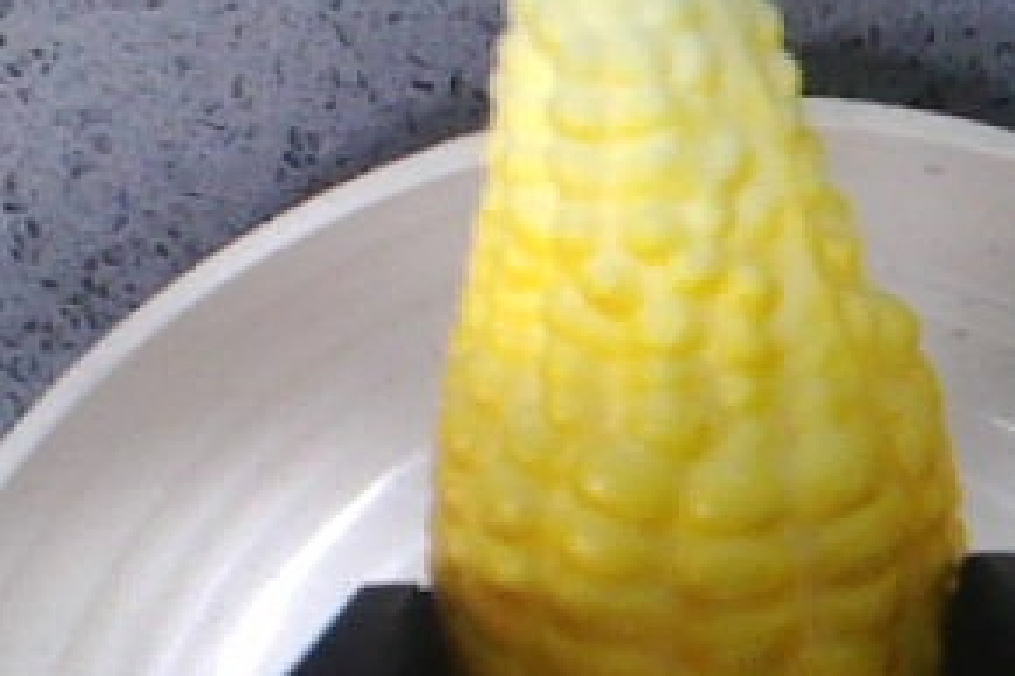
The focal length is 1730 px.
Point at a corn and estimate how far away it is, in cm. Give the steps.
Position in the image: (694, 495)
Edges: (433, 540), (956, 497)
Apparent span = sqrt((956 - 433)**2 + (540 - 497)**2) = 525 px
Physical span ~ 3.4 cm
Distance from the camera = focal length * physical span / apparent span = 1730 * 3.4 / 525 = 11.2 cm
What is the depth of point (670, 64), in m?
0.105
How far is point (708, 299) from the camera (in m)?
0.105
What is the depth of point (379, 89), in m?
0.200
